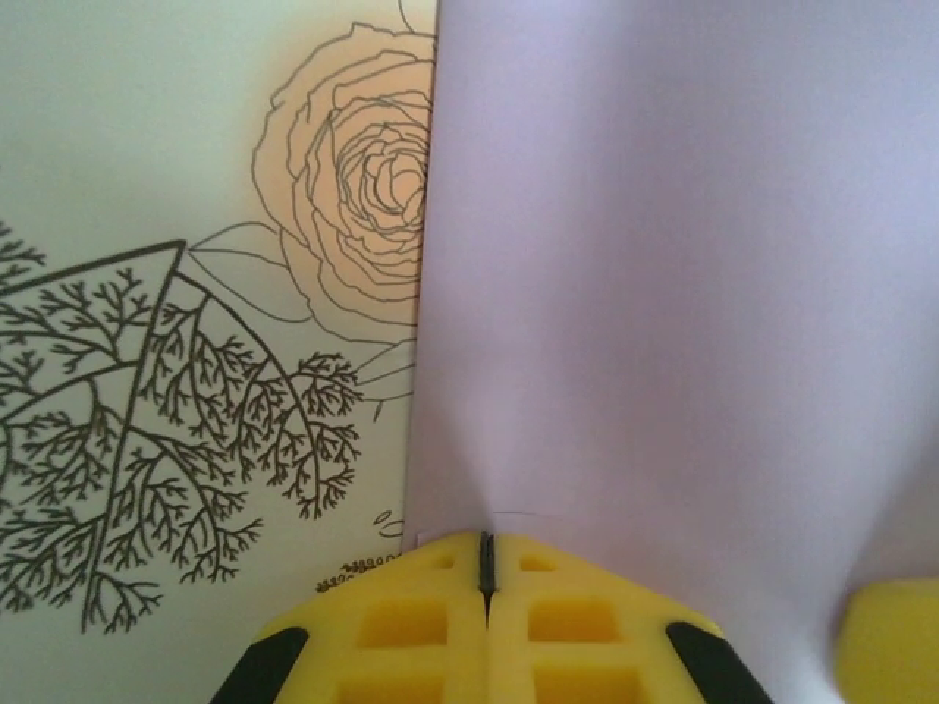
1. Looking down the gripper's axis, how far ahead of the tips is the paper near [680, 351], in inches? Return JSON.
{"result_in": 0.7}
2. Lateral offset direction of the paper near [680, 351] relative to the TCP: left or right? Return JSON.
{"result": "right"}
